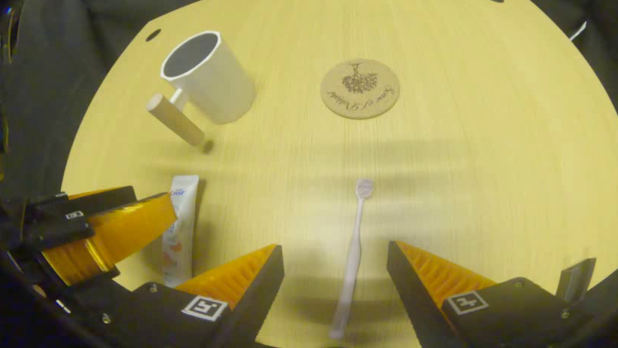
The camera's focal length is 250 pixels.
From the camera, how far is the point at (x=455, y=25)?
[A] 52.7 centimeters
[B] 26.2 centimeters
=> [B] 26.2 centimeters
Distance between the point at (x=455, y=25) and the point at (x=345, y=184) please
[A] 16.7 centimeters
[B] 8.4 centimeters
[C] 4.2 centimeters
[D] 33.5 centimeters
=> [D] 33.5 centimeters
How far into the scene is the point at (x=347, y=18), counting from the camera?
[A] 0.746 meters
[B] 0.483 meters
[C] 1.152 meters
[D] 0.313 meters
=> [D] 0.313 meters
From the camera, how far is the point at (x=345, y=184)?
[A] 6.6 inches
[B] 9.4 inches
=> [B] 9.4 inches
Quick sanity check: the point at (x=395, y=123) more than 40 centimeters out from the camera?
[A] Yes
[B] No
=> [B] No
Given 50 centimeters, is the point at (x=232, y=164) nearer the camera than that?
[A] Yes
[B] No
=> [A] Yes
